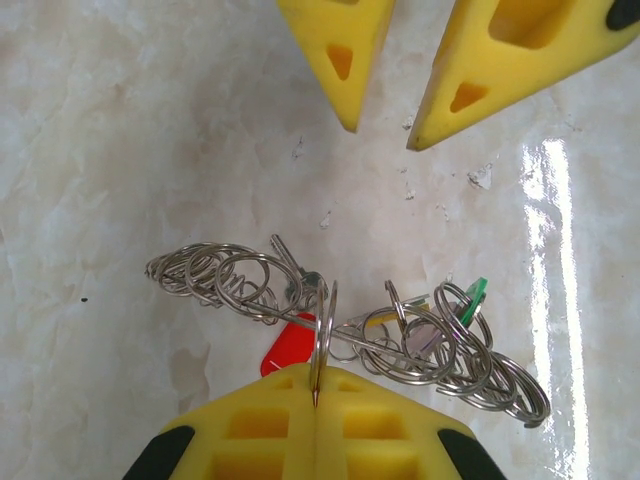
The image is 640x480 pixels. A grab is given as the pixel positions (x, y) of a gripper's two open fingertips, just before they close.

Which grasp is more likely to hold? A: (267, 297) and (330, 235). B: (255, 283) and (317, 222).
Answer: B

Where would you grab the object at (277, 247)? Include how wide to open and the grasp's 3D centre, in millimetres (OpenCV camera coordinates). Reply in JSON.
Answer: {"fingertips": [[252, 279], [315, 223]], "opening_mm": 52, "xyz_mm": [-18, 5, 245]}

